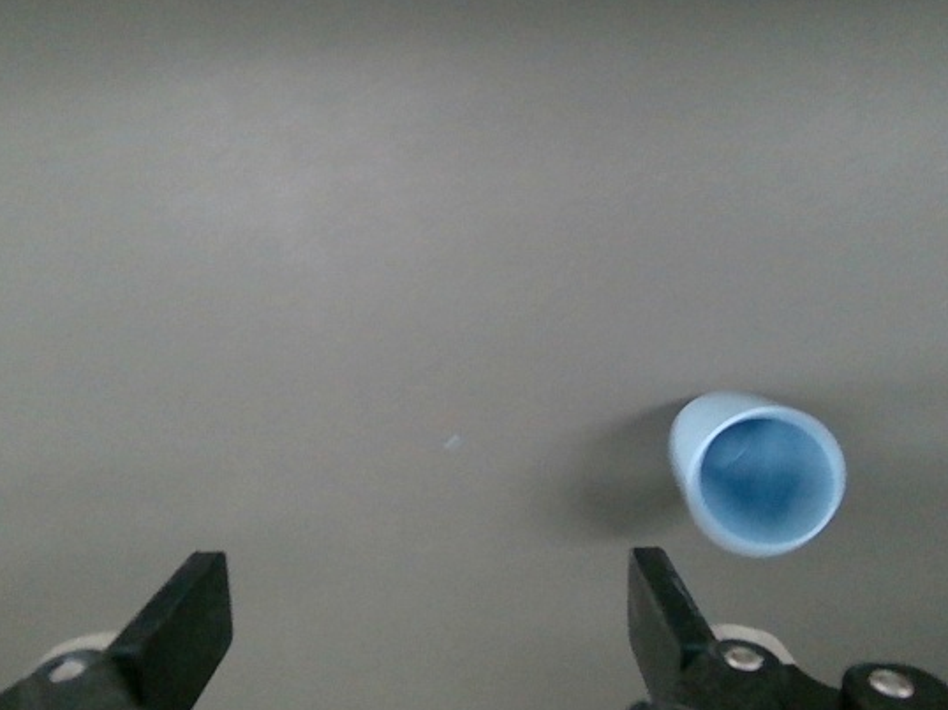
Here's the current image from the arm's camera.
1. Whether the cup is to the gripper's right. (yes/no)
Yes.
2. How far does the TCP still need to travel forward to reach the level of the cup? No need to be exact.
Along the tool axis, the cup sits beyond the tool tip by 0.29 metres.
